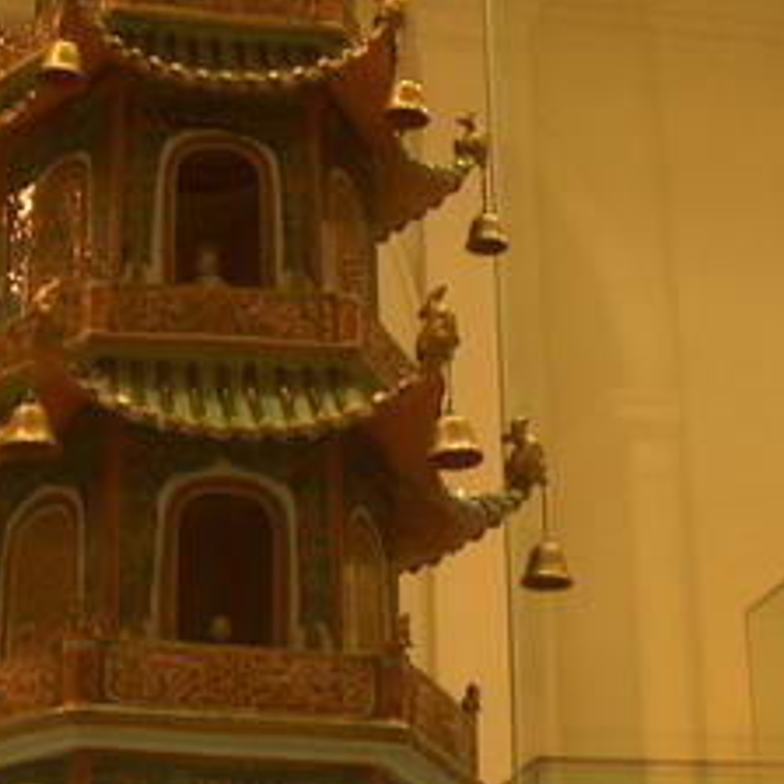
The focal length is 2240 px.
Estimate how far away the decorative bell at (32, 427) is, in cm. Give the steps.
Edges: (29, 397), (29, 457)
Real size ≈ 4.2 cm
Size in pixels = 457 - 397 = 60 px
Distance = focal length × real size / size in pixels = 2240 × 4.2 / 60 = 156.8 cm
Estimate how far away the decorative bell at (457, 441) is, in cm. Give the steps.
Edges: (456, 411), (456, 472)
Real size ≈ 4.4 cm
Size in pixels = 472 - 411 = 61 px
Distance = focal length × real size / size in pixels = 2240 × 4.4 / 61 = 161.6 cm
